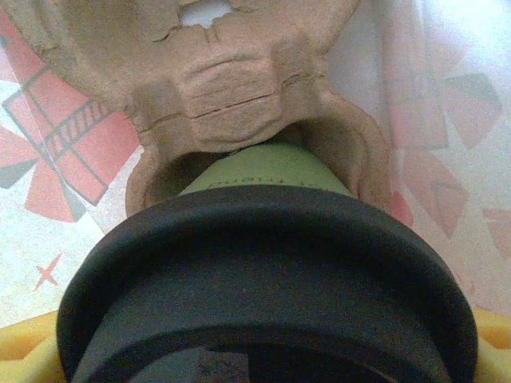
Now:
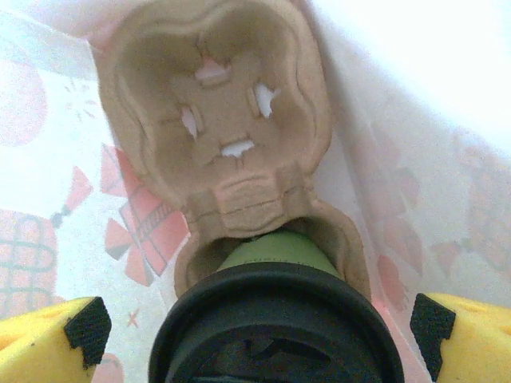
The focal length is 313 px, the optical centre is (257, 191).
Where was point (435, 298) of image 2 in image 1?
on the gripper
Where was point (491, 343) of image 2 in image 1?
on the gripper
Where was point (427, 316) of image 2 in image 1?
on the gripper
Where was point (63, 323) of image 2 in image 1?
on the gripper
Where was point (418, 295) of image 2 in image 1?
on the gripper
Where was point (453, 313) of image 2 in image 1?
on the gripper
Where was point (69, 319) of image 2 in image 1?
on the gripper
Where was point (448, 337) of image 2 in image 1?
on the gripper
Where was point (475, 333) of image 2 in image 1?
on the gripper
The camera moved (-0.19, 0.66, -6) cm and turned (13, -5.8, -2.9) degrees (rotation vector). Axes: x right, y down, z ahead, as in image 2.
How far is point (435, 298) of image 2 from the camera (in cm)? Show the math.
Match in image 1: it moves with the camera, so can't triangulate
Depth ≈ 8.5 cm
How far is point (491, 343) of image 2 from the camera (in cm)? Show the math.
Match in image 1: it moves with the camera, so can't triangulate
Depth ≈ 6.5 cm
